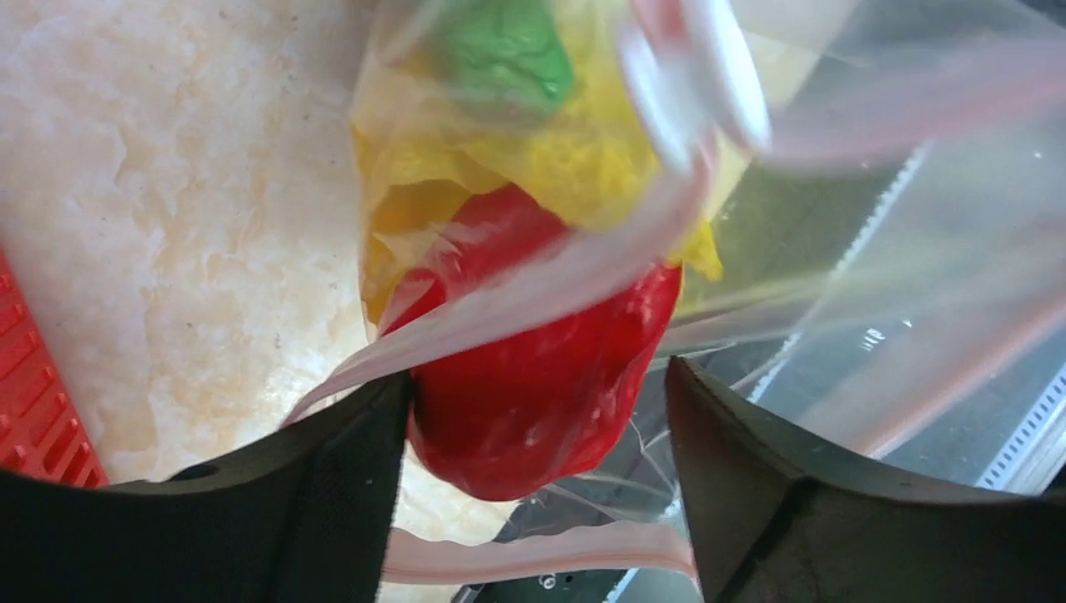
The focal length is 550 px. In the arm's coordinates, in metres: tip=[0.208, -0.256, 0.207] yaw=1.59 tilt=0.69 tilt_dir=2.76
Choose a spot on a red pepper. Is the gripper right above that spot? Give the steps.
Red pepper: pixel (523, 402)
Going straight down, the gripper lands at: (541, 372)
Gap right in the image ≈ -0.011 m
Gap up in the image ≈ 0.001 m
Image right, in the arm's axes = (cos(yaw), sin(yaw)) = (cos(1.59), sin(1.59)) = (-0.019, 1.000)
Image up, in the arm's axes = (-sin(yaw), cos(yaw)) = (-1.000, -0.019)
Move = gap right × image right + gap up × image up = -0.011 × (-0.019, 1.000) + 0.001 × (-1.000, -0.019) = (-0.001, -0.011) m
Goal = tip + move = (0.208, -0.256) + (-0.001, -0.011) = (0.207, -0.267) m
Length of the move = √((-0.001)² + (-0.011)²) = 0.011 m
Lined up (within 0.02 m)? 0.011 < 0.02, so yes
